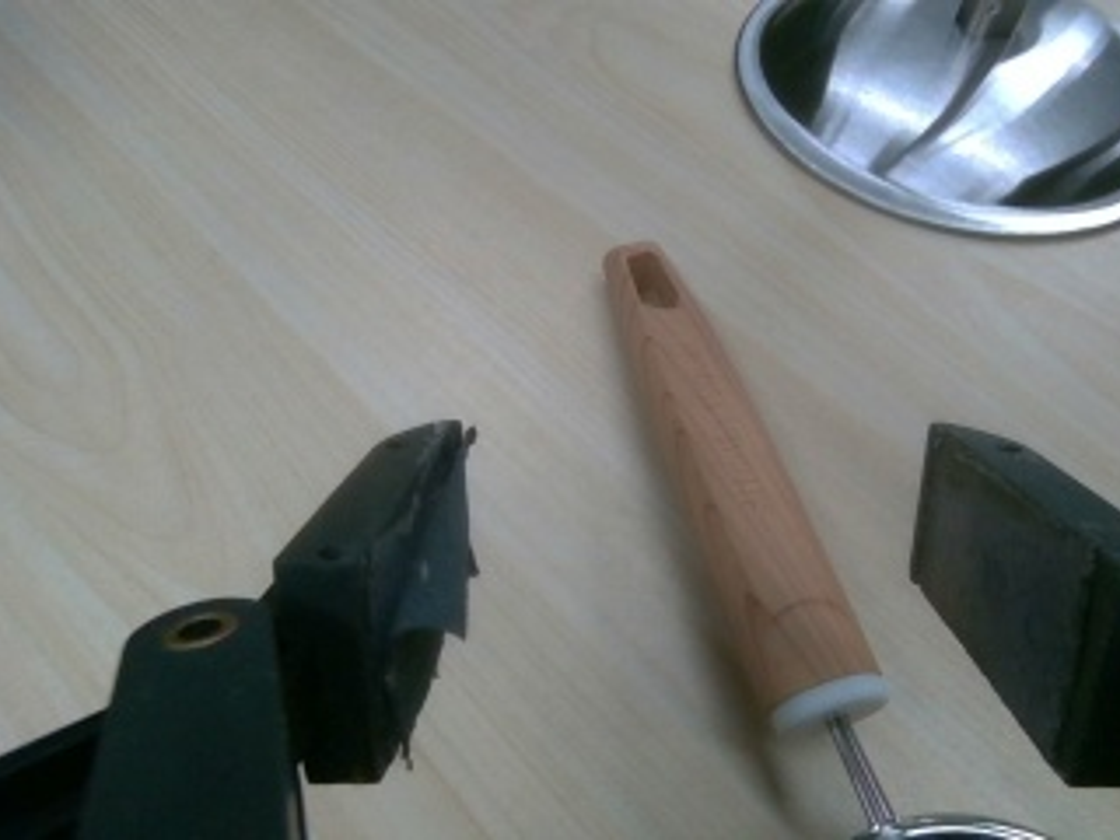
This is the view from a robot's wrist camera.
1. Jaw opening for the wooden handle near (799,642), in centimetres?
2.1 cm
